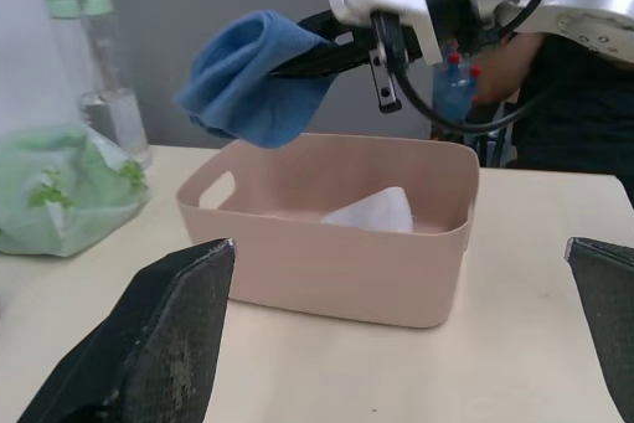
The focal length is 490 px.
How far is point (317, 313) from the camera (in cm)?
40.6
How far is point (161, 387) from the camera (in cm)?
6.4
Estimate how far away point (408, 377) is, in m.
0.350
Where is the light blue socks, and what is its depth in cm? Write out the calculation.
Position in the image: (250, 77)
Endpoints: (202, 49), (315, 113)
Apparent span = √((315 − 202)² + (113 − 49)²) = 130 px
Actual span ≈ 7.9 cm
Distance from the camera = focal length × actual span ÷ apparent span = 490 × 7.9 ÷ 130 = 29.8 cm
